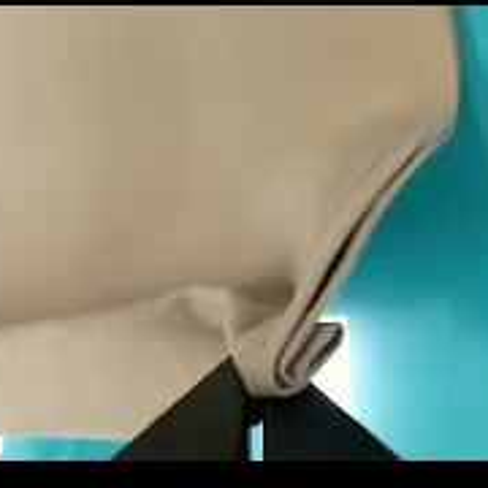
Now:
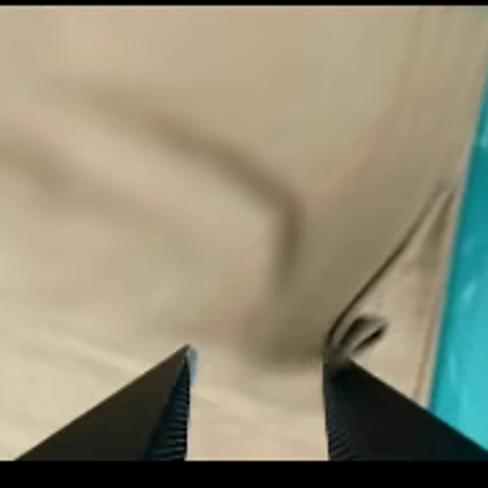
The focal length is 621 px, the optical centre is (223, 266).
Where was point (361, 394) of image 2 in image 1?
on the gripper
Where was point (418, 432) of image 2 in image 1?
on the gripper
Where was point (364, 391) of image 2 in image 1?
on the gripper
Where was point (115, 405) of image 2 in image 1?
on the gripper
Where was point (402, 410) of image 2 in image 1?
on the gripper
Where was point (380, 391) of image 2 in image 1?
on the gripper
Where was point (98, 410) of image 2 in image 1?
on the gripper
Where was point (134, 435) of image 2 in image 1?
on the gripper
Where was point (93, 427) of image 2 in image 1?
on the gripper
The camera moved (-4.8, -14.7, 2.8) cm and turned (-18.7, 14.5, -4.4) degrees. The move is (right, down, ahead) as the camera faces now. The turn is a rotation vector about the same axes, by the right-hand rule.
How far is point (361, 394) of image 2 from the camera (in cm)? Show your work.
Match in image 1: it moves with the camera, so can't triangulate
Depth by eye ≈ 13.2 cm
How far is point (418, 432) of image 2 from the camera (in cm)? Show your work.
Match in image 1: it moves with the camera, so can't triangulate
Depth by eye ≈ 11.4 cm
